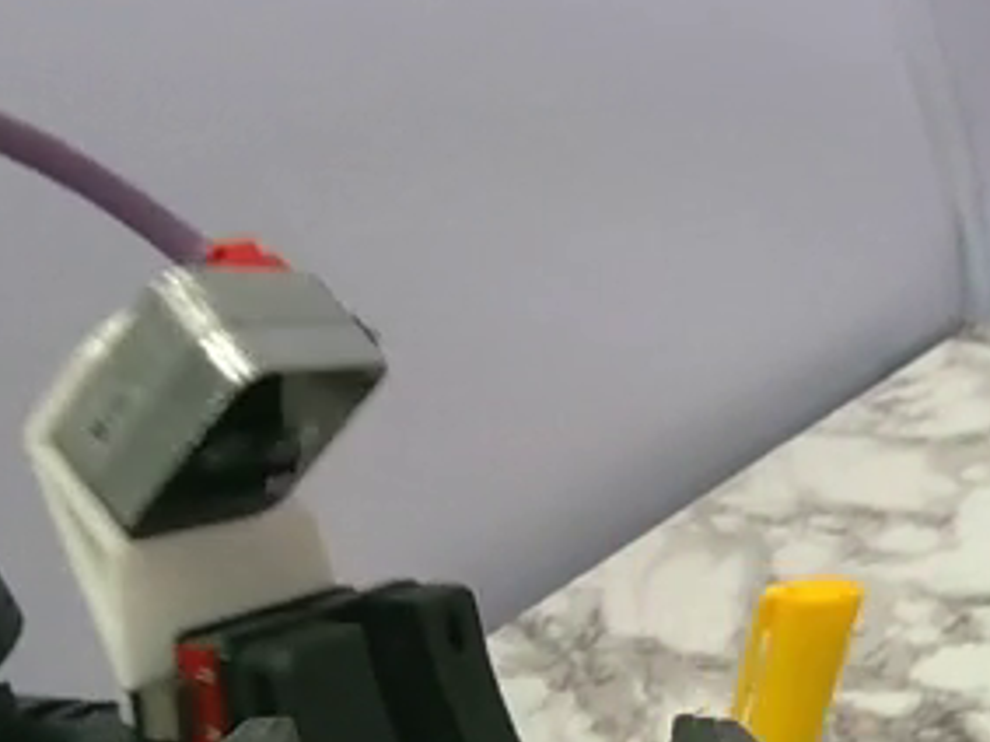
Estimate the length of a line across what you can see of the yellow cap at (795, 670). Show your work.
Real size ≈ 1.3 cm
Edge pixels: (745, 655), (832, 682)
Size in pixels = √((832 - 745)² + (682 - 655)²) = 91 px
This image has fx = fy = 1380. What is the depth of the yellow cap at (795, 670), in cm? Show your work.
Distance from the camera = focal length · real size / size in pixels = 1380 · 1.3 / 91 = 19.7 cm
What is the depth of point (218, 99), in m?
0.674
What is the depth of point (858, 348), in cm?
91.6
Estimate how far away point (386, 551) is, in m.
0.789
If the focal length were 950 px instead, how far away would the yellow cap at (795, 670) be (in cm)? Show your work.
Distance from the camera = focal length · real size / size in pixels = 950 · 1.3 / 91 = 13.6 cm
